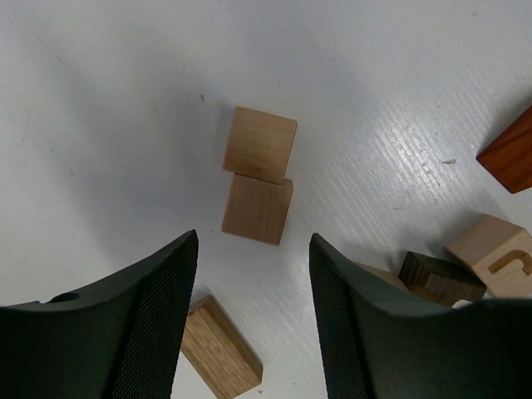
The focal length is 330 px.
Operator: In pixel coordinates, is x of the light brown block located at (x=213, y=345) minus x of the dark brown block located at (x=507, y=158) negative or positive?
Robot: Negative
Operator: In a copy of this image mirrored top-to-bottom, is the light brown block located at (x=213, y=345) to the right or left of the dark brown block located at (x=507, y=158)?
Robot: Left
